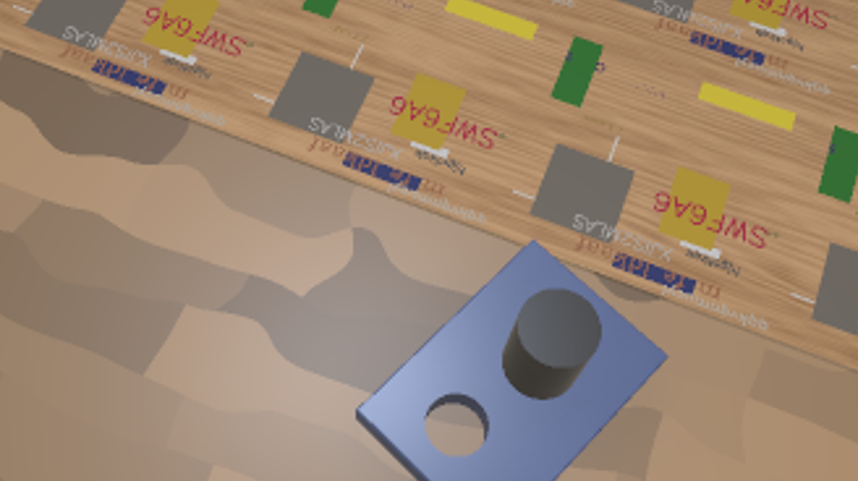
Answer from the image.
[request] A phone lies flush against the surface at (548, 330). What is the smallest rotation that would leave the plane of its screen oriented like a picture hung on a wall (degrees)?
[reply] 90
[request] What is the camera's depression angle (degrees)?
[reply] 65
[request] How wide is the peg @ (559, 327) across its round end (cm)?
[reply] 1.9
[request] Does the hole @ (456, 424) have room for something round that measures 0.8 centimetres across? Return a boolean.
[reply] true
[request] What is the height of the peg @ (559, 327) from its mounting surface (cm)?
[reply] 2.6
